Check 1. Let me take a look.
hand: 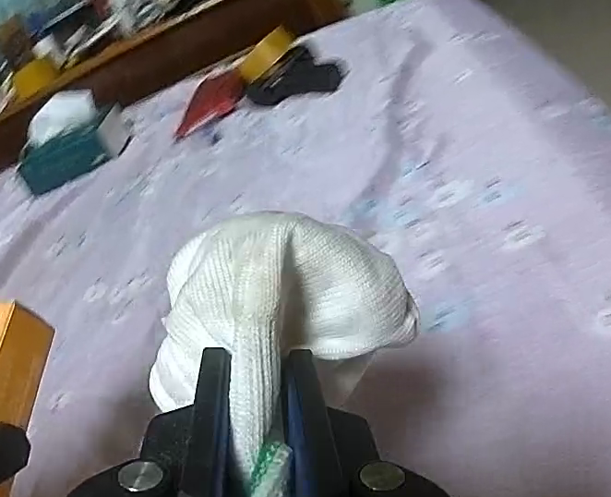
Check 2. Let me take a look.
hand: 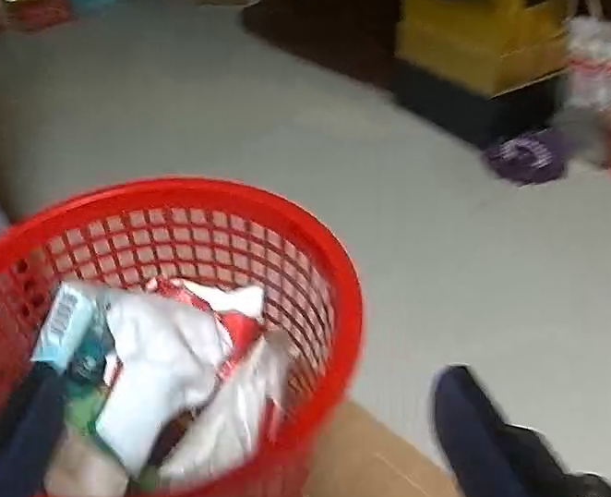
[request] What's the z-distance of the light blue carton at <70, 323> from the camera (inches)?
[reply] 11.1 in
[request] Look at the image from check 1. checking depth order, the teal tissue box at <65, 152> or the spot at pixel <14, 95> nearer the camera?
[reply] The teal tissue box at <65, 152>
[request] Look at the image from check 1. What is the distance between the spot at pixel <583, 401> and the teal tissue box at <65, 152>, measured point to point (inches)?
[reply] 26.0 in
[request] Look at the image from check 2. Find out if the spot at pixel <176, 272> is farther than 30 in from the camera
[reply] No
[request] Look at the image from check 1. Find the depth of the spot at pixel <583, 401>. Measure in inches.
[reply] 7.7 in
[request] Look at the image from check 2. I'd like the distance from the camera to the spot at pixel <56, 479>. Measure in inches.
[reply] 7.0 in
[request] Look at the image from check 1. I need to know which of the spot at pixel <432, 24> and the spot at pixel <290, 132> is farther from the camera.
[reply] The spot at pixel <432, 24>
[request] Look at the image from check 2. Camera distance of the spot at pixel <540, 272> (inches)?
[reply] 55.2 in
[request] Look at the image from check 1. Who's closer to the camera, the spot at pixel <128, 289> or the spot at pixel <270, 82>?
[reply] The spot at pixel <128, 289>
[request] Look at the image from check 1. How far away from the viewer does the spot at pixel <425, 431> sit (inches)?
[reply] 8.7 in
